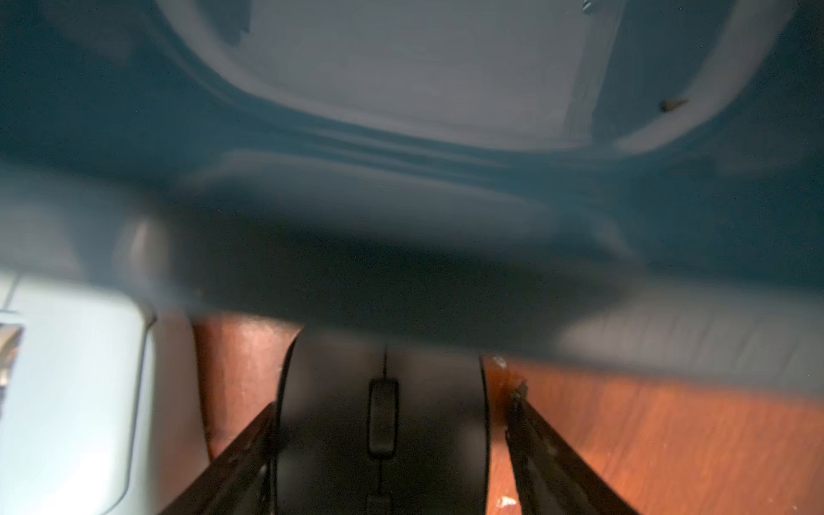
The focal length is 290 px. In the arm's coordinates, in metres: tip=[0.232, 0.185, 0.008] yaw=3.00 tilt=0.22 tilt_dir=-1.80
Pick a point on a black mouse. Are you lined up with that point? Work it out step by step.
Black mouse: pixel (382, 417)
Spot straight below the gripper: (404, 420)
Offset right in the picture ≈ -0.006 m
Offset up in the picture ≈ 0.020 m
Picture right, in the arm's axes = (cos(yaw), sin(yaw)) = (cos(3.00), sin(3.00)) = (-0.990, 0.141)
Picture up, in the arm's axes = (-sin(yaw), cos(yaw)) = (-0.141, -0.990)
Move = offset right × picture right + offset up × picture up = -0.006 × (-0.990, 0.141) + 0.020 × (-0.141, -0.990) = (0.003, -0.021) m
Goal = tip + move = (0.232, 0.185) + (0.003, -0.021) = (0.235, 0.164) m
Distance to move = √(0.003² + (-0.021)²) = 0.021 m
Lined up (within 0.02 m)? 0.021 ≥ 0.02, so no
